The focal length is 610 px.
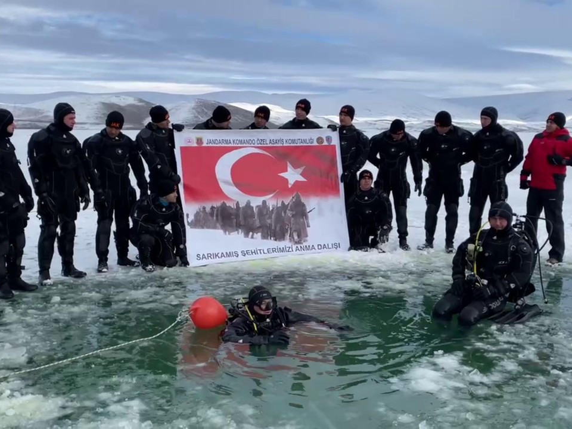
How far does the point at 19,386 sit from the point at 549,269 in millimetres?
6864

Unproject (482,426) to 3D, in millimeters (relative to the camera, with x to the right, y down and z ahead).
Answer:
(1300, 1399, 4085)

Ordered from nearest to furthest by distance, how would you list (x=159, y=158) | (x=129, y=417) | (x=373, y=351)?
(x=129, y=417) < (x=373, y=351) < (x=159, y=158)

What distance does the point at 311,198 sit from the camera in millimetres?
9323

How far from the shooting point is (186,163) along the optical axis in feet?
28.1

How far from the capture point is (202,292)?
726 cm

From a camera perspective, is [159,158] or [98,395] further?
[159,158]

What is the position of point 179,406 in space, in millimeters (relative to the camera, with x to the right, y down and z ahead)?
(-749, 1352, 4305)

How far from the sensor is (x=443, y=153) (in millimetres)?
9078

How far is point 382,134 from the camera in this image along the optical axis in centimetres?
943

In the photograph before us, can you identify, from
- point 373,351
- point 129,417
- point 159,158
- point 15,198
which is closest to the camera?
point 129,417

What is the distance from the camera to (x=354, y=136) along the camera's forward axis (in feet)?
31.1

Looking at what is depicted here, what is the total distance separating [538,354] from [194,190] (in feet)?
16.4

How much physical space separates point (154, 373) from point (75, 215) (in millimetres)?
3429

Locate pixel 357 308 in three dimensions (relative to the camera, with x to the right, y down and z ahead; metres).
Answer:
(0.78, 1.02, 6.71)

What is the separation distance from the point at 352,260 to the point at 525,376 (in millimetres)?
4178

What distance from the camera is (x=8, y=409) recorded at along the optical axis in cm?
417

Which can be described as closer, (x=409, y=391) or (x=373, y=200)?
(x=409, y=391)

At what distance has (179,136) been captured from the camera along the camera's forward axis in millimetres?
8524

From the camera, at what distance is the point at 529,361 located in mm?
5172

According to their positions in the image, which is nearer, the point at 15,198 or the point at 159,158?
the point at 15,198

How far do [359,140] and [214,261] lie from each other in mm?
2931

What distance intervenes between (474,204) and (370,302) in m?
3.17
